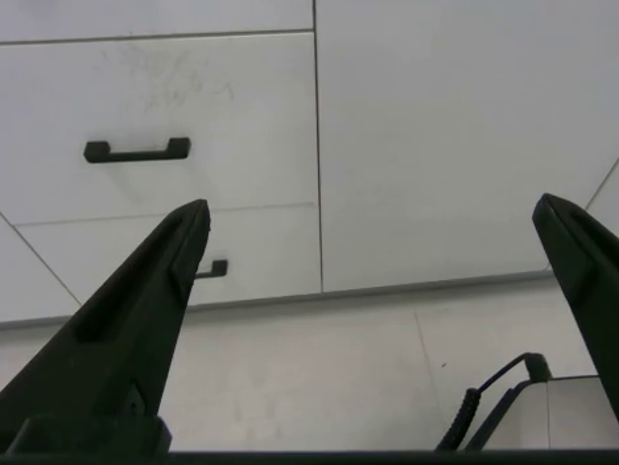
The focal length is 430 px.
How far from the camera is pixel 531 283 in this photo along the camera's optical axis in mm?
828

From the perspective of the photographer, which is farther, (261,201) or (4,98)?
(261,201)

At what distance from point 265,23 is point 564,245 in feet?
1.118

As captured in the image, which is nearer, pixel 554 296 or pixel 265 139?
pixel 265 139

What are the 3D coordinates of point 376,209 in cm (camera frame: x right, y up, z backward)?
(9.0, 3.0, -56.7)

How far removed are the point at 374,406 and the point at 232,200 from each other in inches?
16.28

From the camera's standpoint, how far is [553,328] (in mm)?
764

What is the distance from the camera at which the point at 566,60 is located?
0.420 metres

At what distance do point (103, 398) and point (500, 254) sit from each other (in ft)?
2.258

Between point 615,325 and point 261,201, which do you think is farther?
point 261,201

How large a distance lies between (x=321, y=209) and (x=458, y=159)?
0.596 ft

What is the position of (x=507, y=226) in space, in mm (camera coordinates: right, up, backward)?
(294, 9, -618)

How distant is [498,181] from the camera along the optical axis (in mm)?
543

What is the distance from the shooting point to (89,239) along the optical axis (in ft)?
1.930

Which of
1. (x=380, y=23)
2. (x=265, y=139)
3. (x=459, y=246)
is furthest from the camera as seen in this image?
(x=459, y=246)

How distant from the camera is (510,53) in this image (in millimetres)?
410

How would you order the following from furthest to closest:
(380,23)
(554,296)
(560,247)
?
(554,296) > (380,23) > (560,247)

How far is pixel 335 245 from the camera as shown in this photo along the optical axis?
0.617 metres

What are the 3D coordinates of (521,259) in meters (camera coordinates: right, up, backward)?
(0.354, -0.045, -0.690)

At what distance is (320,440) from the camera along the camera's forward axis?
0.672 m

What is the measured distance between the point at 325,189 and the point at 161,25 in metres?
0.245

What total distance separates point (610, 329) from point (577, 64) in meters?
0.440

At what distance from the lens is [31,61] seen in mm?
402
